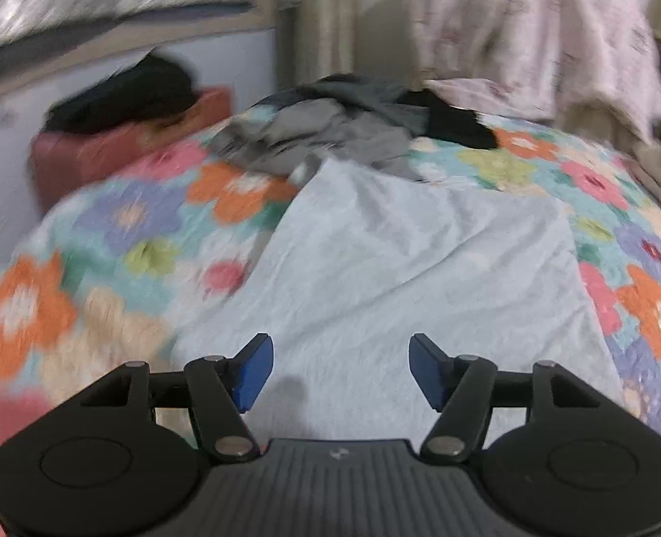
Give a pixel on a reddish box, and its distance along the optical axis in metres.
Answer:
(130,151), 0.538 metres

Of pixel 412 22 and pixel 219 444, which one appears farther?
pixel 412 22

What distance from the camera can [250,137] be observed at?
0.49m

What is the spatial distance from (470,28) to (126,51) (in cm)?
97.8

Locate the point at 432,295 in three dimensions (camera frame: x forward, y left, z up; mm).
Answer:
(299, -86, -23)

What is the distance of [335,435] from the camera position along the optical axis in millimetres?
209

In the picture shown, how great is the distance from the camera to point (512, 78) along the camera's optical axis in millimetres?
778

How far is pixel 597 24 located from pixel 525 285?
92.7 cm

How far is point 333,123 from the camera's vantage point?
0.54 metres

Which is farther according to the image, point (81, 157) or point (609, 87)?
point (609, 87)

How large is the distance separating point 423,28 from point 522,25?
354 mm

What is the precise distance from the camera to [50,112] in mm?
539

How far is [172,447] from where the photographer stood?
0.194 ft

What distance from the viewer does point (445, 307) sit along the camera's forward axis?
11.37 inches

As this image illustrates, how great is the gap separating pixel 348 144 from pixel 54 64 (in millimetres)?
700

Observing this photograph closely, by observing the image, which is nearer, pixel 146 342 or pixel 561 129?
pixel 146 342

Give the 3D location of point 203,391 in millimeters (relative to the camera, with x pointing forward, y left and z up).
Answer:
(83, 32, -31)

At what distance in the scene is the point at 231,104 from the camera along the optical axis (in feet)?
2.45

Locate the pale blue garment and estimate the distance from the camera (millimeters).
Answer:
[410, 268], 329 millimeters

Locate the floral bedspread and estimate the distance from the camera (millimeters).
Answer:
(42, 297), 301 millimeters
